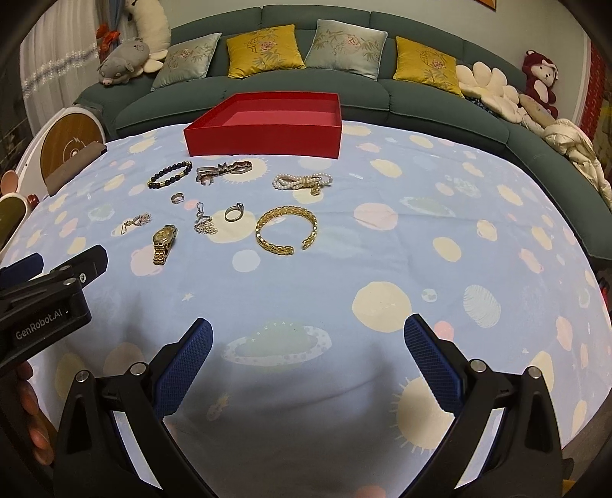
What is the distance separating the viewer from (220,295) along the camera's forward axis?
175 mm

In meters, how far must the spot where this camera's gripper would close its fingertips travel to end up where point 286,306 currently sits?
0.045

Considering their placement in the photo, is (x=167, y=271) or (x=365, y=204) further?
(x=365, y=204)

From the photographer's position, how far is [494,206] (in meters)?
0.267

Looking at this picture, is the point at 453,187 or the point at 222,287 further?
the point at 453,187

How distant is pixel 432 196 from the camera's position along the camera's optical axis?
0.268 m

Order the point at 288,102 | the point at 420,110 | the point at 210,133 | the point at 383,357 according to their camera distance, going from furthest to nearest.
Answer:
1. the point at 420,110
2. the point at 288,102
3. the point at 210,133
4. the point at 383,357

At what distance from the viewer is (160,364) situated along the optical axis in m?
0.066

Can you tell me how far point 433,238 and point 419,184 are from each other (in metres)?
0.104

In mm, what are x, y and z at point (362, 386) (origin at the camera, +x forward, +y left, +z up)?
(131, -36, -89)

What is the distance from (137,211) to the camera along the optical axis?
0.244 m

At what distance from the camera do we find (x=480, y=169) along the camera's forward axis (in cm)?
34.3

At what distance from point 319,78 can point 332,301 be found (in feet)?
3.412

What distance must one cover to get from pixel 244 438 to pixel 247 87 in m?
1.098

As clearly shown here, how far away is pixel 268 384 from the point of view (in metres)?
0.132

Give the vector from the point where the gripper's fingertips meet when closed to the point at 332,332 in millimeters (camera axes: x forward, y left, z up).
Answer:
(28, -18, -22)

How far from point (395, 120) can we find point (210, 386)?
1.050 metres

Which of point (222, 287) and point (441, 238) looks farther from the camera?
point (441, 238)

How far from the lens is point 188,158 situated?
1.064 feet

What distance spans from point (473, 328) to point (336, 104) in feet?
1.513

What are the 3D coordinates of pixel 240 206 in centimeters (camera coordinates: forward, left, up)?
(24.0, 6.9, 4.5)

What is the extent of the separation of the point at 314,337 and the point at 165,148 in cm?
42.7

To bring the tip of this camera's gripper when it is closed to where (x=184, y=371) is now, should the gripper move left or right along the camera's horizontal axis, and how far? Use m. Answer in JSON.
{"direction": "left", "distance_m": 0.049}

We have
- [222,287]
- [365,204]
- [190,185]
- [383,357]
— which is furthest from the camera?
[190,185]

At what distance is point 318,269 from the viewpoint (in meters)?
0.194

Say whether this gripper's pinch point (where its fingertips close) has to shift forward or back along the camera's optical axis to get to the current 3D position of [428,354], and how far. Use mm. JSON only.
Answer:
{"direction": "back", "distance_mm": 49}

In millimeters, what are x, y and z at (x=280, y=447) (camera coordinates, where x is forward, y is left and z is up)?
(104, 15, -120)
